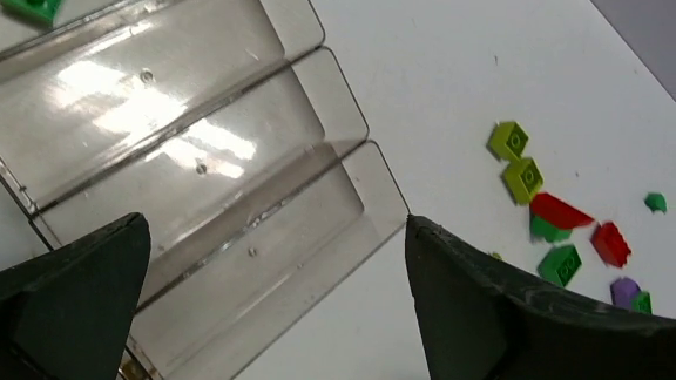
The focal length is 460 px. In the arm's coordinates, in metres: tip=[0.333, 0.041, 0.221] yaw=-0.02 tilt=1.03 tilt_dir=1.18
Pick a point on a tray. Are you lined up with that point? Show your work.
Tray: at (218, 122)
Where the gripper would land if lowered straight down: (137, 205)
Offset right in the image ≈ 0.060 m
Offset up in the image ≈ 0.063 m
Image right, in the arm's axes = (cos(yaw), sin(yaw)) = (cos(-0.02), sin(-0.02)) = (1.000, -0.020)
Image up, in the arm's axes = (-sin(yaw), cos(yaw)) = (0.020, 1.000)
Move = offset right * image right + offset up * image up = 0.060 * (1.000, -0.020) + 0.063 * (0.020, 1.000) = (0.061, 0.062) m
Goal = tip + move = (0.333, 0.041) + (0.061, 0.062) = (0.394, 0.103) m
Length of the move = sqrt(0.061^2 + 0.062^2) = 0.087 m
Lined up (within 0.02 m)? 0.087 >= 0.02, so no
